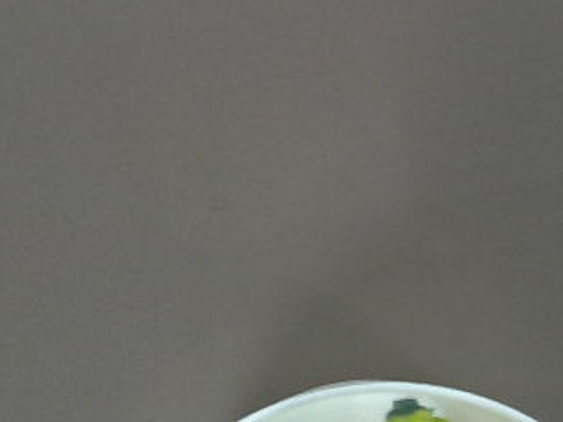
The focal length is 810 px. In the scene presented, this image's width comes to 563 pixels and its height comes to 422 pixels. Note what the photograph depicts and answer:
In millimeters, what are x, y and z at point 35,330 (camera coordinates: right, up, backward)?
(-61, -30, -213)

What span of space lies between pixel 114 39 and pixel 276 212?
0.06 m

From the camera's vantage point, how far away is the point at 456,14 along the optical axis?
0.670 ft

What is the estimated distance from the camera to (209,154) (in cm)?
20.9

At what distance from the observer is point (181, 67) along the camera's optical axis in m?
0.21

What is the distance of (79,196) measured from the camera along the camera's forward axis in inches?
8.30

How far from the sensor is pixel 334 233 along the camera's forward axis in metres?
0.21

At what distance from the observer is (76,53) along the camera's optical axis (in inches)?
8.25

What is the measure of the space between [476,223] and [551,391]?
47 mm

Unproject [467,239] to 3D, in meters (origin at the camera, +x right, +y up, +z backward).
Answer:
(0.048, -0.007, -0.206)

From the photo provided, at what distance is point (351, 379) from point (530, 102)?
0.278 ft

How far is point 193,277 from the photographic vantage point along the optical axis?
0.21m

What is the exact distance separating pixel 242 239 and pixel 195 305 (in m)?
0.02

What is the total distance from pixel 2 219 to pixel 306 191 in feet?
0.25

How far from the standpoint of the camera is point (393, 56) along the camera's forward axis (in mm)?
205

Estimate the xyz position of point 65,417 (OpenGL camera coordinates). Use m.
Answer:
(-0.053, -0.052, -0.213)

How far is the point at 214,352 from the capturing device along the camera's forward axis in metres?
0.21
